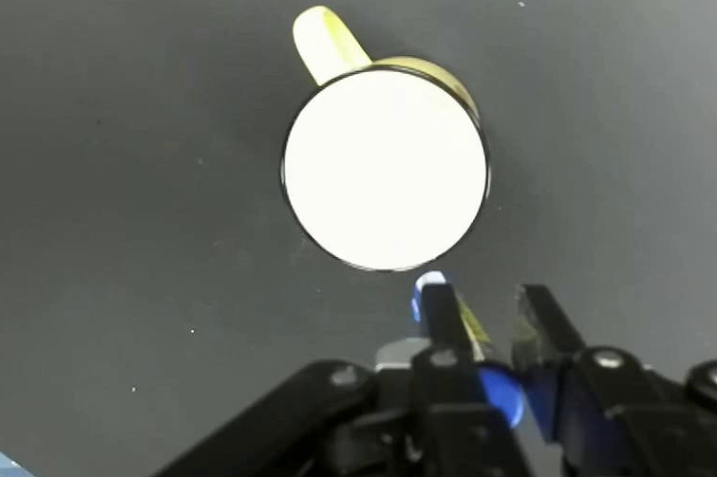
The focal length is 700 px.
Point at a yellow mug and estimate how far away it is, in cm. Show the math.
Pixel: (384, 158)
Opposite edges: (287, 133), (487, 149)
Size in the image = sqrt((487 - 287)**2 + (149 - 133)**2) = 201 px
Actual size ~ 8.8 cm
Distance = focal length * actual size / size in the image = 700 * 8.8 / 201 = 30.6 cm
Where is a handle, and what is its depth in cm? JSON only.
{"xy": [333, 54], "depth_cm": 30.7}
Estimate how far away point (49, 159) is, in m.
0.432
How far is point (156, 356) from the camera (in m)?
0.475
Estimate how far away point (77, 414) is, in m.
0.507
